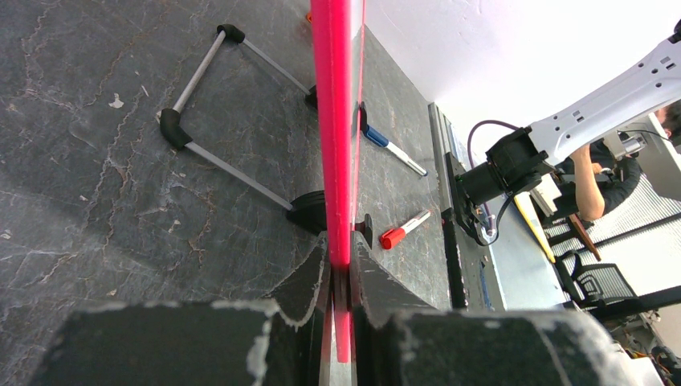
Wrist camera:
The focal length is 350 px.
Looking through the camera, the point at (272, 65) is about 34 centimetres away.
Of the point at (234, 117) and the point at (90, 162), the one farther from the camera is the point at (234, 117).
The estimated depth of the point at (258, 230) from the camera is 23 centimetres.
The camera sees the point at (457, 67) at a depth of 79 centimetres.
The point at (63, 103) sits 17 centimetres from the camera.
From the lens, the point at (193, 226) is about 19 centimetres away.
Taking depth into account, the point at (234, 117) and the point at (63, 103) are 11 centimetres apart.
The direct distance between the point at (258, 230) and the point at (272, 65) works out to 19 centimetres.
